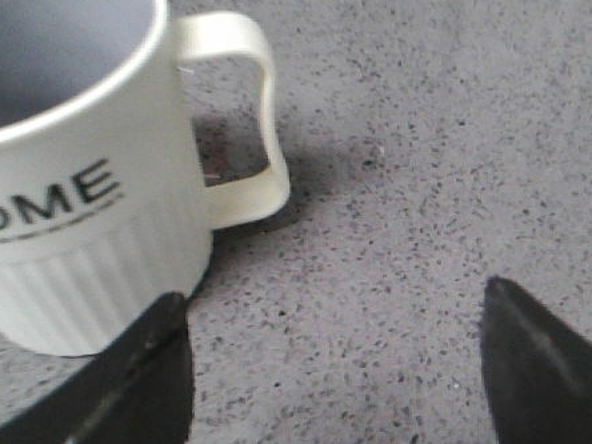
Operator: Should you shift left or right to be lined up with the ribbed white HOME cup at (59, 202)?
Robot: left
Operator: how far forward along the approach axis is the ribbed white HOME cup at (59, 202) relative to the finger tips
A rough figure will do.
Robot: 4 cm forward.
